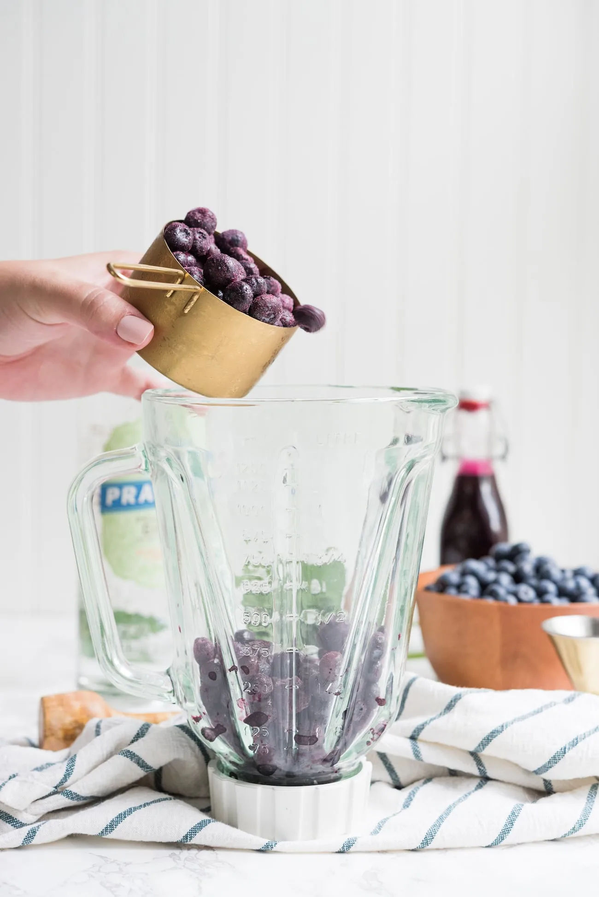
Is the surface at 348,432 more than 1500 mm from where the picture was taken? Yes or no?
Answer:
no
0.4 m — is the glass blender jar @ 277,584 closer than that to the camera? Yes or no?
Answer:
no
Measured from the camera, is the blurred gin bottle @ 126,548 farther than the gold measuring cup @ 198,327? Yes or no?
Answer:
yes
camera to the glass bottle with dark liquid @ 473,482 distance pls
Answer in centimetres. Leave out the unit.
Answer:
104.8
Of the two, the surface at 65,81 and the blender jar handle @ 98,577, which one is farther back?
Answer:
surface at 65,81
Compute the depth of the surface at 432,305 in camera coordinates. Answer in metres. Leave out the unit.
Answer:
1.283
